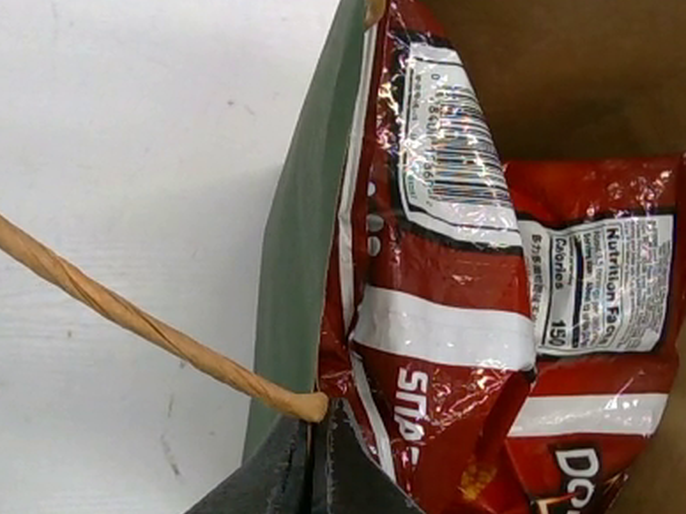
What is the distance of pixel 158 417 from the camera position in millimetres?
364

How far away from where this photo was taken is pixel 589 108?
260 mm

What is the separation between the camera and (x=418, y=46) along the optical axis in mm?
186

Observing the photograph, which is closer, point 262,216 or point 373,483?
point 373,483

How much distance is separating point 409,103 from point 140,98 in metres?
0.258

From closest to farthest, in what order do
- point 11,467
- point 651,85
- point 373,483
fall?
point 373,483
point 651,85
point 11,467

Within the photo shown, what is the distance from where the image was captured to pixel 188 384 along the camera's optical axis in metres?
0.370

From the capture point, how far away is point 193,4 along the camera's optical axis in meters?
0.415

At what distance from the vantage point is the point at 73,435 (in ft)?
1.165

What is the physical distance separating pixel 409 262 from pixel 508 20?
9.3 cm

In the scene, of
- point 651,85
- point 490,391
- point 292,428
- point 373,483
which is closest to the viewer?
point 373,483

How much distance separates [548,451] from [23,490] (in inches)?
10.37

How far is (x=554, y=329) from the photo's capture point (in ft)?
0.795

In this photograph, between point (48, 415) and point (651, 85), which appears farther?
point (48, 415)

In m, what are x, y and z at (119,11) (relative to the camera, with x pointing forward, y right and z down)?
(0.405, -0.129, -0.141)

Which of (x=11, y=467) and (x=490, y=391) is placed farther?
(x=11, y=467)

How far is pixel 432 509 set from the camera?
0.173 meters

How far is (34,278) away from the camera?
36.6 centimetres

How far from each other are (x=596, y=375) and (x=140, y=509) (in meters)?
0.242

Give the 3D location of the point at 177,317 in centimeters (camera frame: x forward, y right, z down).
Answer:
(37.6, -9.0, 3.3)

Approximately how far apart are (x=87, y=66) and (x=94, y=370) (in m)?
0.171

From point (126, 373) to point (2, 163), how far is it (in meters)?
0.132

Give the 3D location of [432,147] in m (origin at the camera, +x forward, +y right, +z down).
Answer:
(0.182, 0.023, -0.029)
